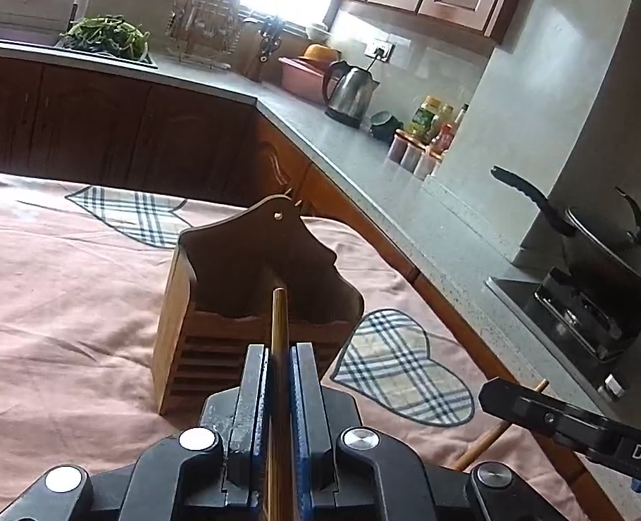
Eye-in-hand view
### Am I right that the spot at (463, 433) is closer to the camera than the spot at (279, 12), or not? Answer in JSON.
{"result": true}

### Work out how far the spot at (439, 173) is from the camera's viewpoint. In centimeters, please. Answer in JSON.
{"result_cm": 115.4}

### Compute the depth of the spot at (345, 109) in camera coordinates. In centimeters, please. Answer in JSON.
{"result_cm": 158.5}

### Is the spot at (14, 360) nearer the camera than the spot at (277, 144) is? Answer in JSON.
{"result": true}

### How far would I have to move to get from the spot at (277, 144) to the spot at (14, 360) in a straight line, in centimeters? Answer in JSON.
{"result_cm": 105.5}

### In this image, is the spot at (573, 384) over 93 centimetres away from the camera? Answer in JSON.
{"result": false}

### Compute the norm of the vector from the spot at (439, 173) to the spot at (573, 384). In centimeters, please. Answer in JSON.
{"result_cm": 73.1}

